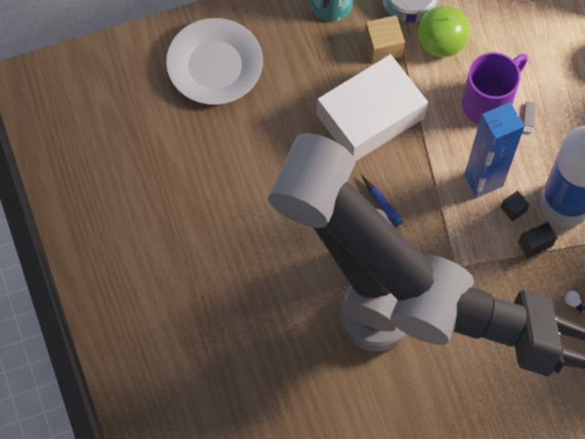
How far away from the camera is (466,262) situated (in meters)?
2.323

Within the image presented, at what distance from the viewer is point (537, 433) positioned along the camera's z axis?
223.5 cm

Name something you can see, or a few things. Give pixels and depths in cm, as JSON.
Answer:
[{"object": "box", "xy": [371, 108], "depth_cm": 234.8}, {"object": "marker", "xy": [383, 203], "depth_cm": 234.3}]

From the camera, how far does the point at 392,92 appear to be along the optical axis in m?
2.358

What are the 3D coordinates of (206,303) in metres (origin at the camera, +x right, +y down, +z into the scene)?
(-0.123, 0.120, 2.297)

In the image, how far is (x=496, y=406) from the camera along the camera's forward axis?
2248 mm

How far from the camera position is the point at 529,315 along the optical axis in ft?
6.599

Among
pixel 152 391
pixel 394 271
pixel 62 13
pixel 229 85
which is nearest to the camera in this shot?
pixel 394 271

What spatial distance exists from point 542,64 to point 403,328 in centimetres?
61.5

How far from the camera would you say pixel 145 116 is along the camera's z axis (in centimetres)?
240.3

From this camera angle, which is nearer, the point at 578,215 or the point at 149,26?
the point at 578,215

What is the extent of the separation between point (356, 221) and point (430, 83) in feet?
1.818

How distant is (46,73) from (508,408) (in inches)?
33.43

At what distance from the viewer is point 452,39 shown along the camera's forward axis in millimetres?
2386

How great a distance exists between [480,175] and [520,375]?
0.289m

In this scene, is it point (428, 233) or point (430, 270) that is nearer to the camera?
point (430, 270)

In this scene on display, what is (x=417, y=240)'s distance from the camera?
2.337 metres

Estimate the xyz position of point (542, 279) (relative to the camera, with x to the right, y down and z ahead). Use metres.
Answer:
(0.360, 0.086, 2.318)
